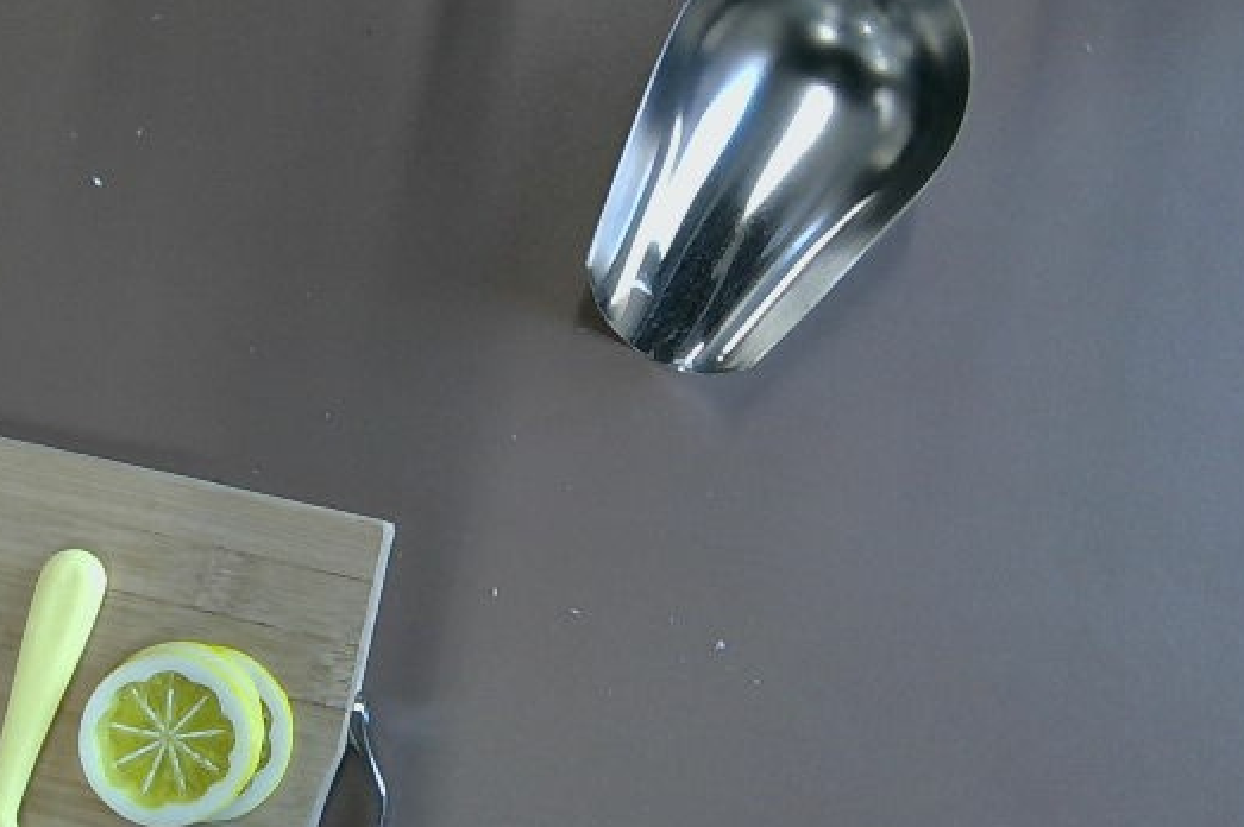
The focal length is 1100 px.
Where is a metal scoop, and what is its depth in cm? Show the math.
Position in the image: (781, 146)
Endpoints: (655, 62), (936, 172)
Span in the image = √((936 - 655)² + (172 - 62)²) = 302 px
Physical span ≈ 9.7 cm
Depth = focal length × physical span / span in the image = 1100 × 9.7 / 302 = 35.3 cm
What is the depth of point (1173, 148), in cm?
38.4
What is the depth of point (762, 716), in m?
0.385
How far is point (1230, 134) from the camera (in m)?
0.384
